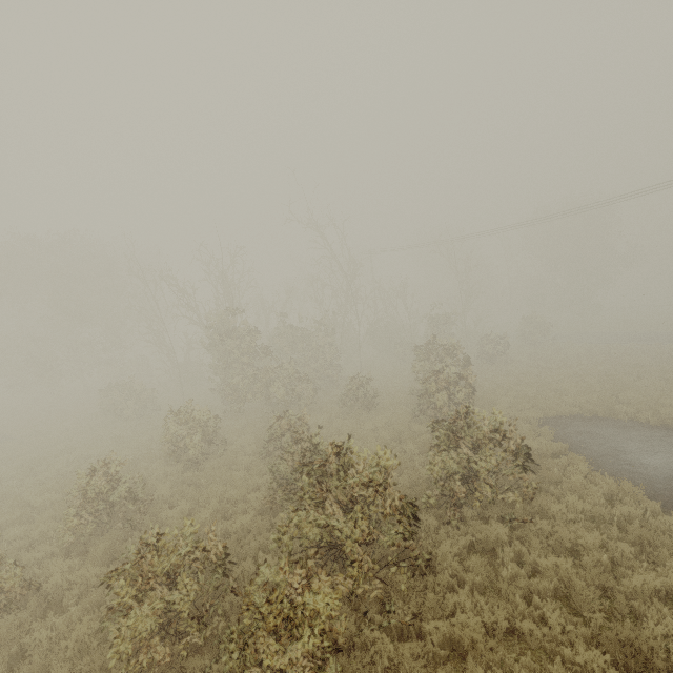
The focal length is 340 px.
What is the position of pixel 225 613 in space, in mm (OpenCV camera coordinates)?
(-2276, 5684, 6902)

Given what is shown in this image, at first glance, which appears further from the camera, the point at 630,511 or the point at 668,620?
the point at 630,511

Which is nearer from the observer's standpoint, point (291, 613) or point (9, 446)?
point (291, 613)

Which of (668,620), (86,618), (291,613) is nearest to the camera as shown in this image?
(291,613)

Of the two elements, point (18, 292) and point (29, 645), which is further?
point (18, 292)

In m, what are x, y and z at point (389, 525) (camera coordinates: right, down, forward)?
(1.12, 3.99, 7.11)

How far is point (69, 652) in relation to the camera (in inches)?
231

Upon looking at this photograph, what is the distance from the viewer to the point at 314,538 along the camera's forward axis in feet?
20.7

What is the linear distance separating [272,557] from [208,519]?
7.95ft

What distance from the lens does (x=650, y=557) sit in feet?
22.4

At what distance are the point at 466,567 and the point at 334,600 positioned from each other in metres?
3.57

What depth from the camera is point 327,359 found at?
2336 cm

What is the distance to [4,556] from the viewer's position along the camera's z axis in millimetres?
7621

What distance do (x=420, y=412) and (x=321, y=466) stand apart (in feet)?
32.7

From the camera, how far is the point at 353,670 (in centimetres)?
520

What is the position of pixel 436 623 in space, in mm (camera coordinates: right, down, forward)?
(1716, 4896, 5750)

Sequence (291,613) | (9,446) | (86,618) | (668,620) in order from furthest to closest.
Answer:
(9,446)
(86,618)
(668,620)
(291,613)

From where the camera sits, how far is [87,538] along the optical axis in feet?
31.0

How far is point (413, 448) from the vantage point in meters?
12.4

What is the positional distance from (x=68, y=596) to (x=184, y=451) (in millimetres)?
6711

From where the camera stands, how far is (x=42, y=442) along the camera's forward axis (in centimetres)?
1767
